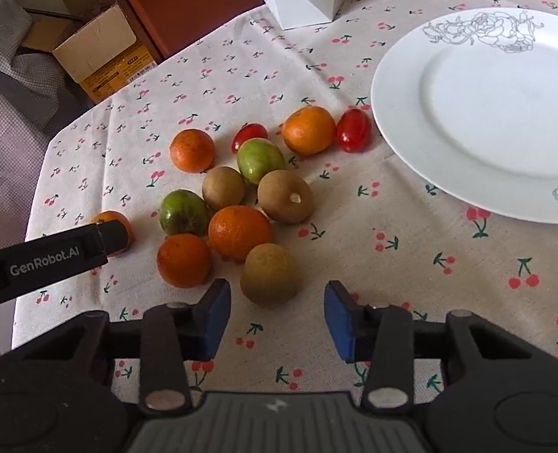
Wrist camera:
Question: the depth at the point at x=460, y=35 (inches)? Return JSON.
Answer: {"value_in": 9.3}

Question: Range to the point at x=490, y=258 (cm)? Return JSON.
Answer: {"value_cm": 15.6}

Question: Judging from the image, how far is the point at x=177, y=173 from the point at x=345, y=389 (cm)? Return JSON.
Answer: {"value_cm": 19.3}

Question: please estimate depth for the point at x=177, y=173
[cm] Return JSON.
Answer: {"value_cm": 27.2}

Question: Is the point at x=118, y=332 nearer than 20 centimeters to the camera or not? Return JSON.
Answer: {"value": true}

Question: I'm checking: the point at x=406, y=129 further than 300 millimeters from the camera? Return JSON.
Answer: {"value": false}

